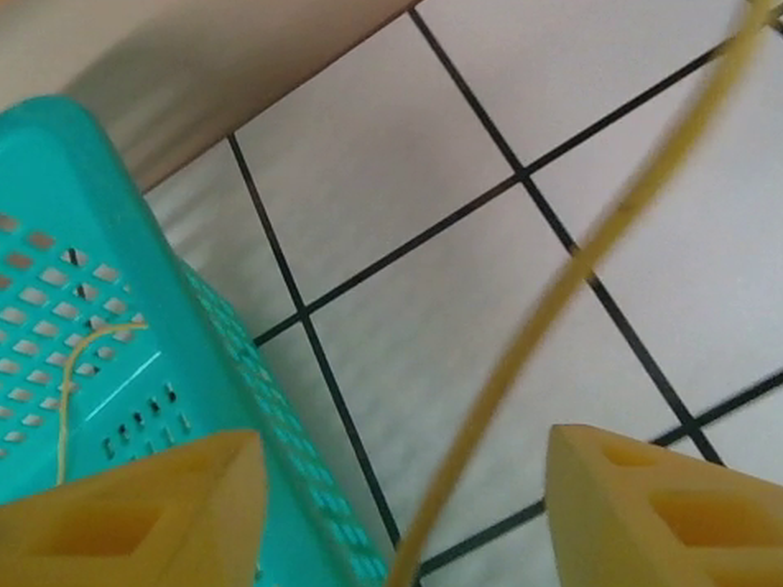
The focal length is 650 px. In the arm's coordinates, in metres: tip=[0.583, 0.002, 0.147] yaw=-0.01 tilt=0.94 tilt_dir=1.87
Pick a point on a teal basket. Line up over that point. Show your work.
Teal basket: pixel (32, 244)
Spot straight below the gripper: (564, 485)
Error right in the image ≈ -0.155 m
Error up in the image ≈ 0.077 m
Image right, in the arm's axes = (cos(yaw), sin(yaw)) = (cos(-0.01), sin(-0.01)) = (1.000, -0.010)
Image up, in the arm's axes = (-sin(yaw), cos(yaw)) = (0.010, 1.000)
Move = error right * image right + error up * image up = -0.155 * (1.000, -0.010) + 0.077 * (0.010, 1.000) = (-0.154, 0.079) m
Goal = tip + move = (0.583, 0.002) + (-0.154, 0.079) = (0.429, 0.081) m
Distance to move = sqrt((-0.154)^2 + 0.079^2) = 0.173 m
Lined up before moving (within 0.02 m)? 0.173 >= 0.02, so no
